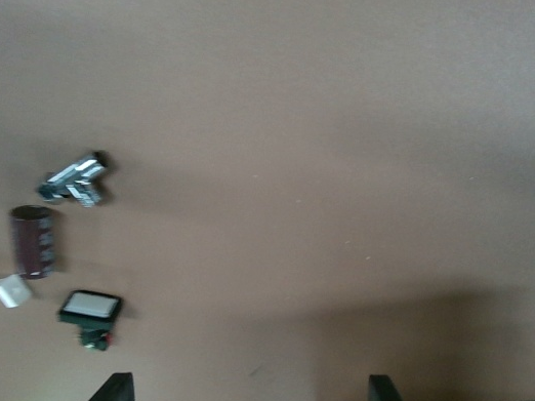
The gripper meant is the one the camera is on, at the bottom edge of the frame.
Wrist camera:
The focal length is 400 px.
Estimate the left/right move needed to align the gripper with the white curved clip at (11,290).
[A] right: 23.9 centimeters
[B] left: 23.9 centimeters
[B]
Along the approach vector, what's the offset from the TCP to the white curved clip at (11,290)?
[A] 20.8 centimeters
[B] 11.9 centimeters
[A]
